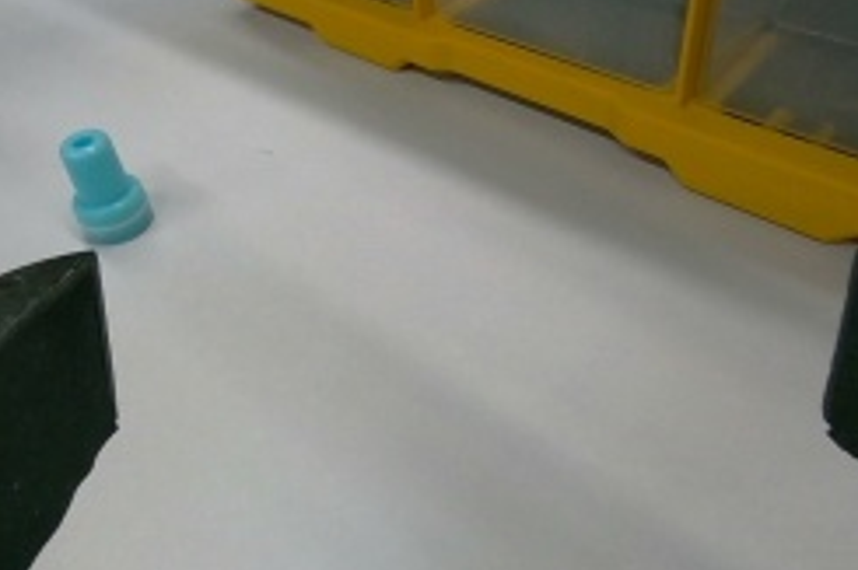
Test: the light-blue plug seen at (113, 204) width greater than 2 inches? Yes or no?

no

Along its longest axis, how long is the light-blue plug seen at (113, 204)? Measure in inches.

approx. 1.6 inches

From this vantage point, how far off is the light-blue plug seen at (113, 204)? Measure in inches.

approx. 10.5 inches

